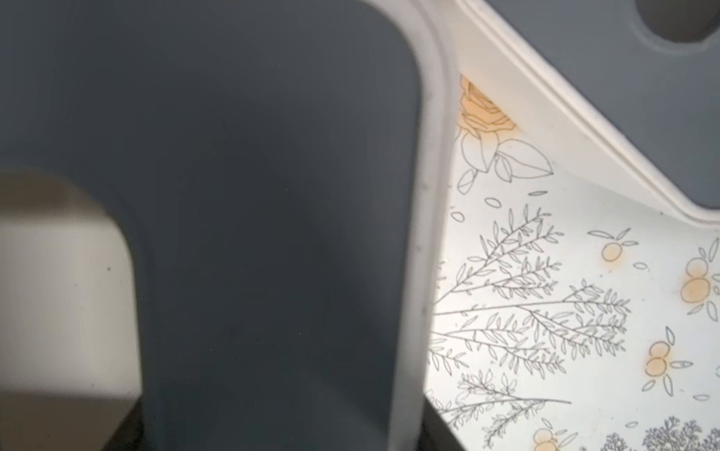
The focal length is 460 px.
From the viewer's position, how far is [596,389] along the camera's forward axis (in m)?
0.252

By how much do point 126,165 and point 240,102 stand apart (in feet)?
0.058

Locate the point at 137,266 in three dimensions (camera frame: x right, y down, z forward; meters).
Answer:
(-0.033, 0.006, 0.065)

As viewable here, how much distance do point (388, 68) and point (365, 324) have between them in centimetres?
3.6

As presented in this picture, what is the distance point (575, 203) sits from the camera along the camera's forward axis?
0.220m

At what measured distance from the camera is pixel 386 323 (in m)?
0.075

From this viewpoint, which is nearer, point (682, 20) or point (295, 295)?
point (295, 295)

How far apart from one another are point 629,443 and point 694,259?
8.7 cm

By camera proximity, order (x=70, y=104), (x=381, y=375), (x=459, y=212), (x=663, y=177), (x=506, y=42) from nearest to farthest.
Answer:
(x=70, y=104) < (x=381, y=375) < (x=506, y=42) < (x=663, y=177) < (x=459, y=212)

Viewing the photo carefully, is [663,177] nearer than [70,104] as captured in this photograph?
No

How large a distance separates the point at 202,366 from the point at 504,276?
0.173 metres

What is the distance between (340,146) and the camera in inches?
2.45

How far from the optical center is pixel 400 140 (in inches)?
2.49

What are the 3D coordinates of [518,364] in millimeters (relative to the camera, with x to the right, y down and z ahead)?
(68, 56, 240)

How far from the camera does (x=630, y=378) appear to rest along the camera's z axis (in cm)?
25.3

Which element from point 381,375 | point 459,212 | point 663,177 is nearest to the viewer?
point 381,375

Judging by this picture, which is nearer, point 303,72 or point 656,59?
point 303,72

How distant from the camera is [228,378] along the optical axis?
0.075 m

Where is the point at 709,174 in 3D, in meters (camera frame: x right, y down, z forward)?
(0.099, -0.016, 0.157)

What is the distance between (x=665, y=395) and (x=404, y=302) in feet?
0.767

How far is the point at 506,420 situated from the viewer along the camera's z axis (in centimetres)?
24.9

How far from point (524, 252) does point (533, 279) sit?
0.042 ft

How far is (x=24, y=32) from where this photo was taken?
0.164ft
